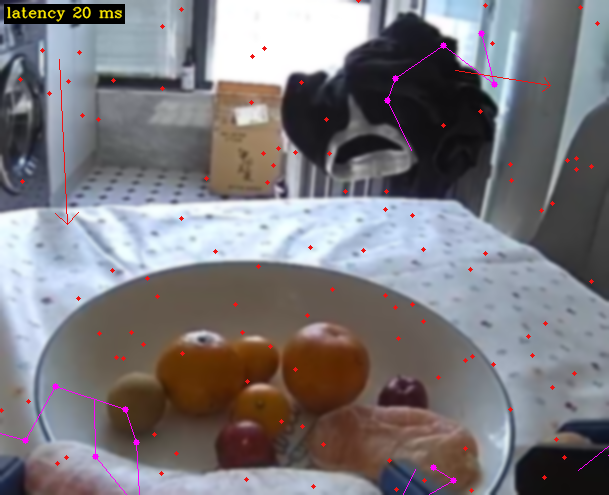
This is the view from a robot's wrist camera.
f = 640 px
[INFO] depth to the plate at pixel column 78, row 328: 0.9 ft.
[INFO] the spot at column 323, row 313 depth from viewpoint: 1.1 ft.
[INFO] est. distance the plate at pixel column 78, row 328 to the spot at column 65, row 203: 7.4 ft.
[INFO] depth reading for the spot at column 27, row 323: 1.1 ft.
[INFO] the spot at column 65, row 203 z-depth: 7.7 ft.
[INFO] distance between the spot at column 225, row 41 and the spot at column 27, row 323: 8.8 ft.
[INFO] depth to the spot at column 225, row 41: 9.3 ft.
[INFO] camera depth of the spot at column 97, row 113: 9.1 ft.
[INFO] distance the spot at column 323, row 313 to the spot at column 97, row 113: 8.8 ft.
